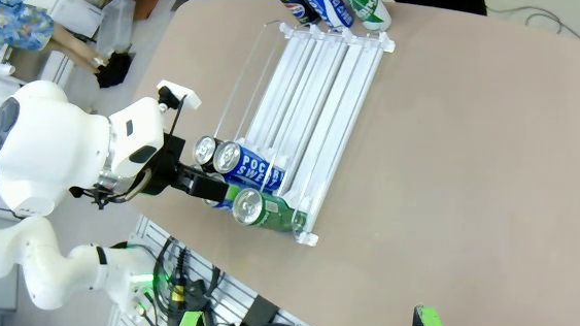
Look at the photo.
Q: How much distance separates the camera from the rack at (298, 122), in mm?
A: Approx. 674 mm.
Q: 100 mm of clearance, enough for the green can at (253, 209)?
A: Yes.
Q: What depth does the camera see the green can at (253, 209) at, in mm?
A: Approx. 513 mm.
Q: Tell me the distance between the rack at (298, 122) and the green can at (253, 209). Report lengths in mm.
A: Approx. 230 mm.
